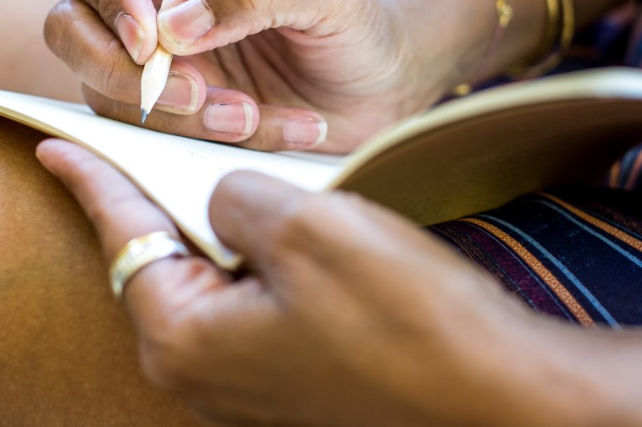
longest dimension the ring on finger at (142, 257)
(in millimeters) Answer: 20
